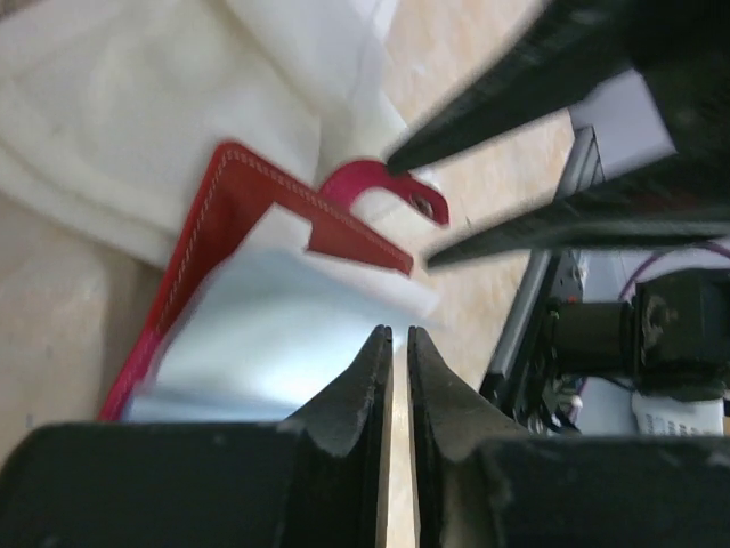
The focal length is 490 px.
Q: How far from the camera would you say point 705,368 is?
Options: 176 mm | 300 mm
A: 300 mm
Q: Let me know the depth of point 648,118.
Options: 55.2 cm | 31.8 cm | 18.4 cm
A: 55.2 cm
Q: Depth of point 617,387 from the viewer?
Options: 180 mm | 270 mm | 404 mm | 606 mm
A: 606 mm
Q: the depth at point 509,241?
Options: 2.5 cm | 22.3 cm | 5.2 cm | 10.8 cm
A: 10.8 cm
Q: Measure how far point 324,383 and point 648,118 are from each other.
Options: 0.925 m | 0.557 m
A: 0.557 m
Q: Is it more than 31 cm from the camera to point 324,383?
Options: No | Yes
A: No
